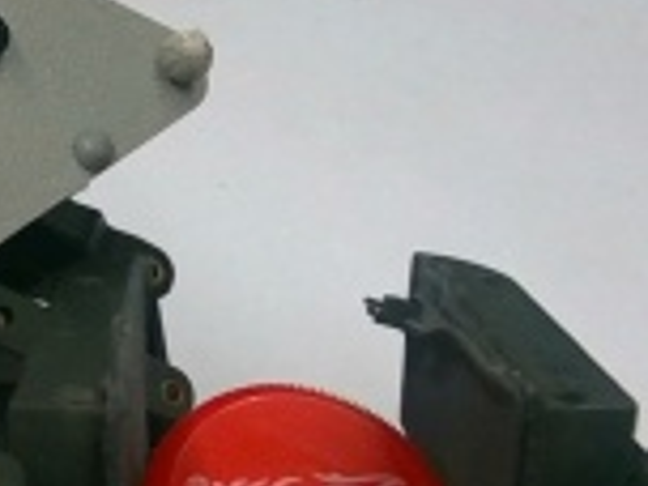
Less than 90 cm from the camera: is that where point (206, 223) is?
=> yes
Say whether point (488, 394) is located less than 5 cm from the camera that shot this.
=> no
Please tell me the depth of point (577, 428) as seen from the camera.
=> approximately 9.4 cm
